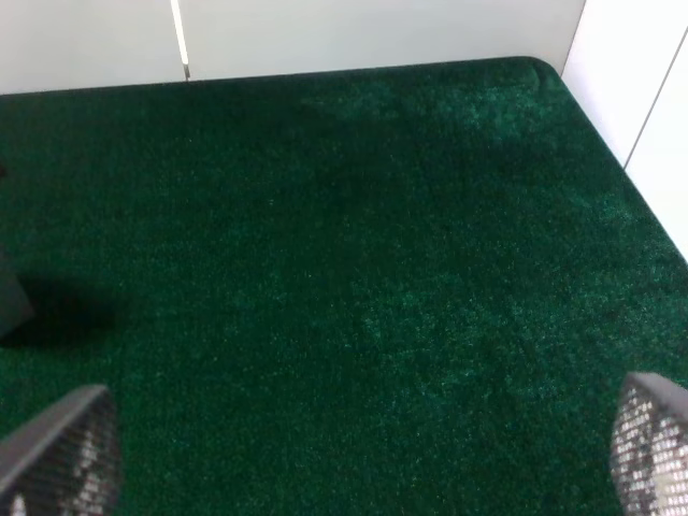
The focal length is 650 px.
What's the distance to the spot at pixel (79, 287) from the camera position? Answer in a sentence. That's 475 mm.
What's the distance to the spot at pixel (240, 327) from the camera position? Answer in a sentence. That's 455 mm.
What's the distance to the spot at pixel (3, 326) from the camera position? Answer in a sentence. That's 435 mm.
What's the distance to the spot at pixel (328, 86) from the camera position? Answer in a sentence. That's 649 mm.
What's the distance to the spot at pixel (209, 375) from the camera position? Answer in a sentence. That's 429 mm.
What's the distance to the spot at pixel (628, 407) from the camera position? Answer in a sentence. That's 109 mm.
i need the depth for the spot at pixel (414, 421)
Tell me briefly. 411 mm.
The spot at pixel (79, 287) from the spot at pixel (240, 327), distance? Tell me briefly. About 123 mm apart.
